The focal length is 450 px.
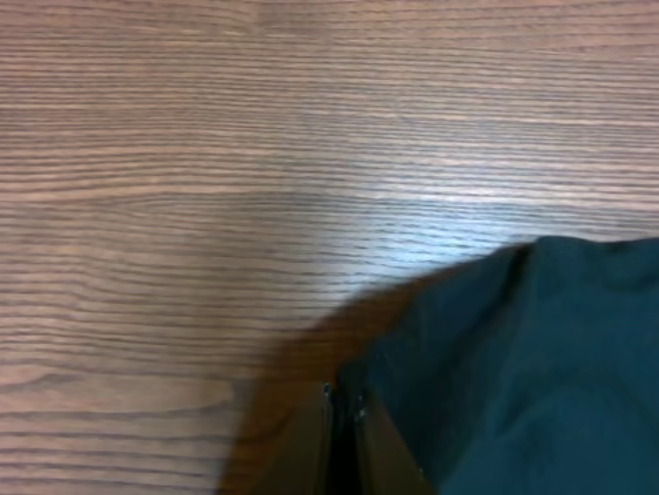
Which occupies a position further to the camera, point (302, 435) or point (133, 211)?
point (133, 211)

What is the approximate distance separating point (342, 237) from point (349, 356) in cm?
5.6

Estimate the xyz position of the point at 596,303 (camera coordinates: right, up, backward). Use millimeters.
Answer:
(122, -25, -198)

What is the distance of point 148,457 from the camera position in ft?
0.66

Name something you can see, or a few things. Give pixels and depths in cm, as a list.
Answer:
- cloth (591,371): 19.9 cm

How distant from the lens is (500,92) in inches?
8.74

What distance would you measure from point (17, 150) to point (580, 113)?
0.917ft

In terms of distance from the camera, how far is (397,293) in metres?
0.21

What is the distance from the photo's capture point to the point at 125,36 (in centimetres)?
22.7

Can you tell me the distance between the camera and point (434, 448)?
7.57 inches

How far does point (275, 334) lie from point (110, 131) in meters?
0.13

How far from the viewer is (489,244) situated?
0.697 feet

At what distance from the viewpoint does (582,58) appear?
0.22 meters

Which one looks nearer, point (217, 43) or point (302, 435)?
point (302, 435)

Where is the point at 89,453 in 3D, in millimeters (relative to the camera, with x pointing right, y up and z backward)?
(-108, -92, -202)

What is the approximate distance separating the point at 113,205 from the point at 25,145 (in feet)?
0.18

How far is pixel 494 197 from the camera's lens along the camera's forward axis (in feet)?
0.71

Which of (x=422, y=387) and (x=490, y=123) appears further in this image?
(x=490, y=123)
